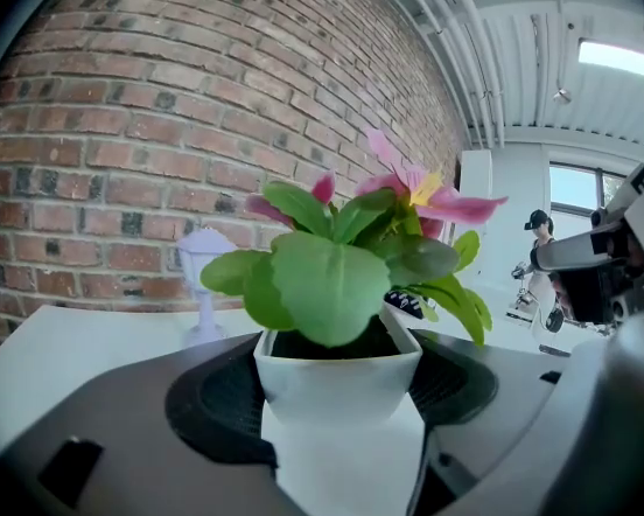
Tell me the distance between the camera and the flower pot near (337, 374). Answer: 6.1 centimeters
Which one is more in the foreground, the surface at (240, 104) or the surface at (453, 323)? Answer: the surface at (240, 104)
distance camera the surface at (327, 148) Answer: 43.5 centimeters
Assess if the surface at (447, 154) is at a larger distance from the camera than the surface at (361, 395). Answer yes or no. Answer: yes
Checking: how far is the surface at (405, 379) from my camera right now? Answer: 6.6 centimeters
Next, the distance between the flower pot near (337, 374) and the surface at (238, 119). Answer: 43.8 centimeters
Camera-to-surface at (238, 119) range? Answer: 28.7 centimeters
